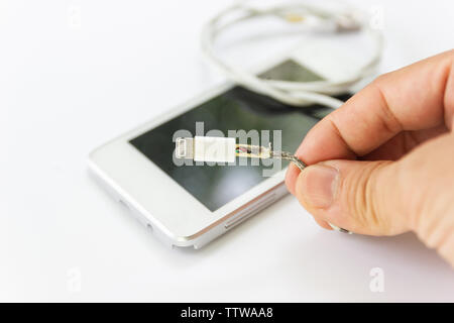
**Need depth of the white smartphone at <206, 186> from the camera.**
Roughly 12.6 inches.

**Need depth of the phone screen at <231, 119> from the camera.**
Roughly 13.7 inches.

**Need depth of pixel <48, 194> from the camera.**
Roughly 12.9 inches.

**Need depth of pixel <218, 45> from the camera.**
Roughly 15.5 inches.

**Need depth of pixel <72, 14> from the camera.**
Roughly 16.2 inches.

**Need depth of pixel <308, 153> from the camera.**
Roughly 12.1 inches.

